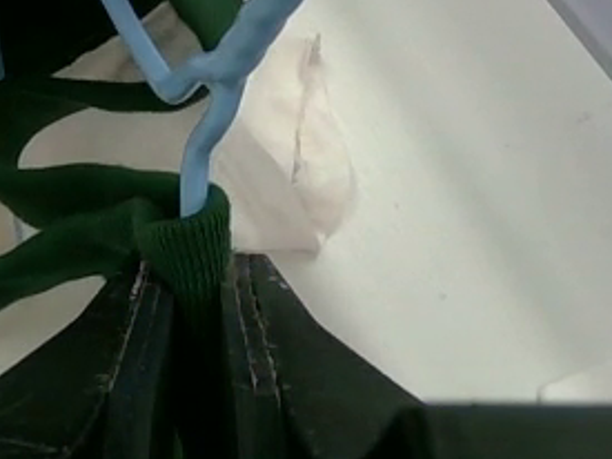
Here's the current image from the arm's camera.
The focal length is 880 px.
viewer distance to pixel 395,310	463mm
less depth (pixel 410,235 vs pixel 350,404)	pixel 350,404
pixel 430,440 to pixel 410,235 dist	455mm
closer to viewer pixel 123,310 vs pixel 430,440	pixel 430,440
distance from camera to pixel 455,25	571mm
